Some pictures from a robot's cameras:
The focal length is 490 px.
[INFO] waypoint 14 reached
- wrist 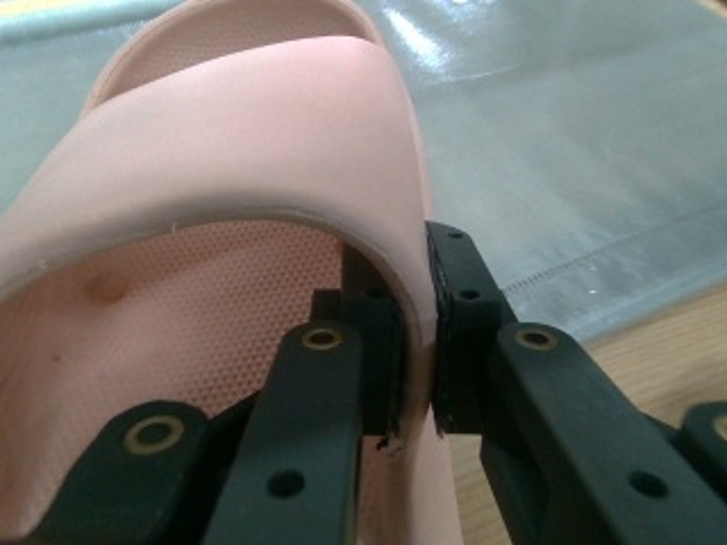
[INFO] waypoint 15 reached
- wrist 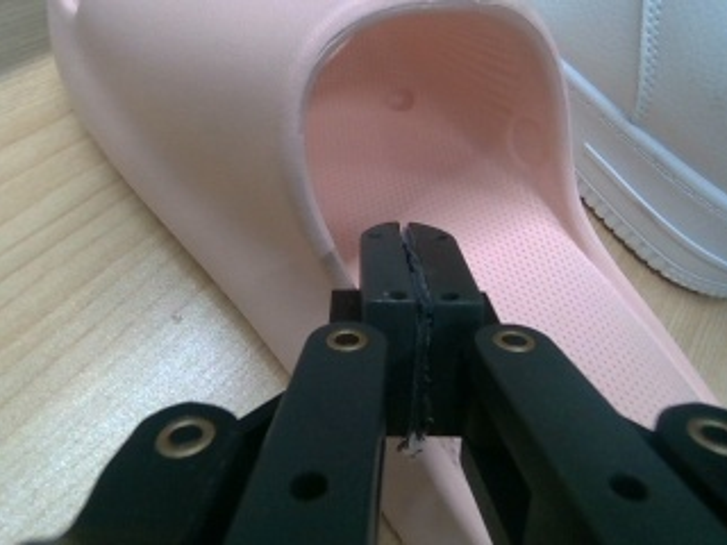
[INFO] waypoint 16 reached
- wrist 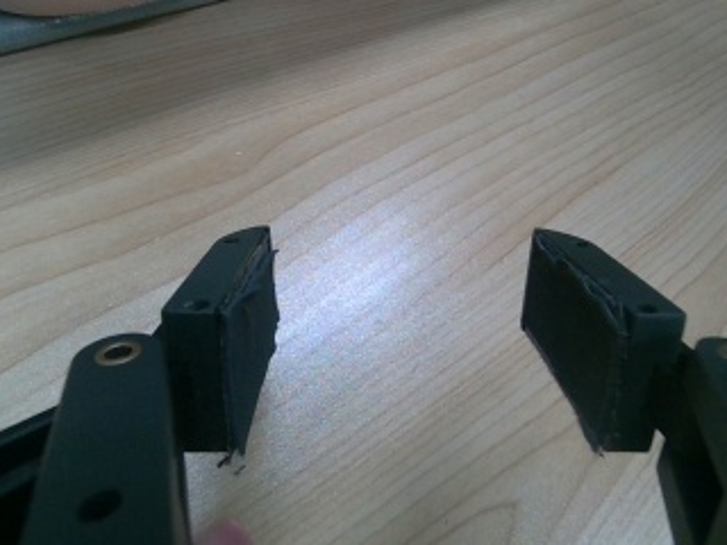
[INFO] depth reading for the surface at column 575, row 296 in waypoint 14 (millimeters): 171
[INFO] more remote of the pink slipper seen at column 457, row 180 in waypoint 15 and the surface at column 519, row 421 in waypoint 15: pink slipper seen at column 457, row 180 in waypoint 15
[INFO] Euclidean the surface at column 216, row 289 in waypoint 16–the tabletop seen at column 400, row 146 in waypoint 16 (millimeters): 114
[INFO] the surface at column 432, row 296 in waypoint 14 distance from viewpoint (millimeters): 86
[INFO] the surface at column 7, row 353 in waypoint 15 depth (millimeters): 124
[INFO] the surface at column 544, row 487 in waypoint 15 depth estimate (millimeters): 54
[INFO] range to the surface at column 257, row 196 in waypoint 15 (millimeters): 100
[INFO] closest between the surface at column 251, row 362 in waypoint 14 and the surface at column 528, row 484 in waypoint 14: surface at column 528, row 484 in waypoint 14
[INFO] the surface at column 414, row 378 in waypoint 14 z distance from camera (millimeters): 86
